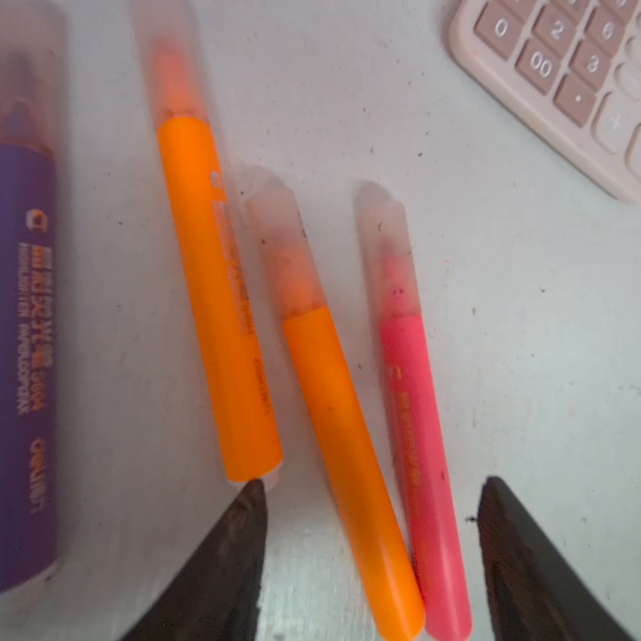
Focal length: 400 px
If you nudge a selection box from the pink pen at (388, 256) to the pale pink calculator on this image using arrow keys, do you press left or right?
right

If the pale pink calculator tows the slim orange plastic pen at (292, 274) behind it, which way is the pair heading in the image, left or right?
right

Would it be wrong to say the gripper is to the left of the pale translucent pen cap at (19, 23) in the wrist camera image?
yes

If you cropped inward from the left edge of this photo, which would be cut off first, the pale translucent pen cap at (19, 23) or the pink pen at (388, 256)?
the pale translucent pen cap

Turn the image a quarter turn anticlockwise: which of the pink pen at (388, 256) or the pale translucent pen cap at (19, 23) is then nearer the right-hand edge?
the pink pen

